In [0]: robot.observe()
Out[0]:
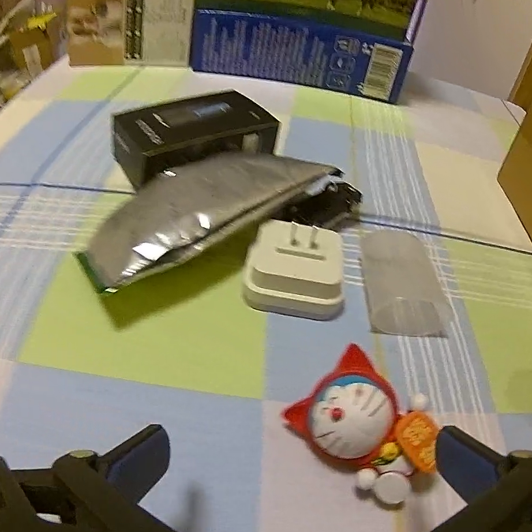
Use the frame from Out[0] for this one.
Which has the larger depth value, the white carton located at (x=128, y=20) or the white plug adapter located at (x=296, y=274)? The white carton.
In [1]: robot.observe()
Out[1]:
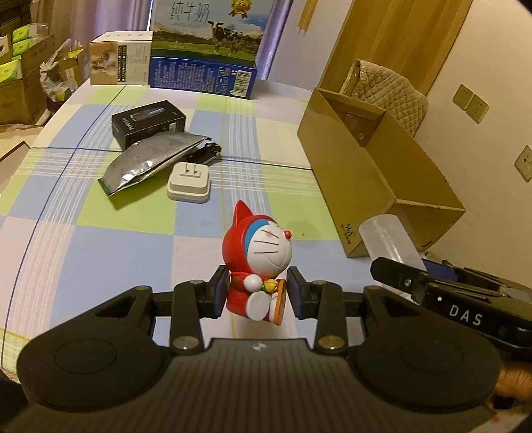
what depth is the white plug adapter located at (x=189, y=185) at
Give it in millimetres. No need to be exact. Around 349 millimetres.
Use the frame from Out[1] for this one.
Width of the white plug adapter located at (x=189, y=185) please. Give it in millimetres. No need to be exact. Around 63 millimetres.
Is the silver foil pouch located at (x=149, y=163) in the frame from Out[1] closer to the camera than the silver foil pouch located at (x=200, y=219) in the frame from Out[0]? No.
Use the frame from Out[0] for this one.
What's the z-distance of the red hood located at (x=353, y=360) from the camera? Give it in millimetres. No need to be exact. Around 205 millimetres.
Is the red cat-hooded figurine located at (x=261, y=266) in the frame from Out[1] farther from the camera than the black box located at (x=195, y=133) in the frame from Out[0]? No.
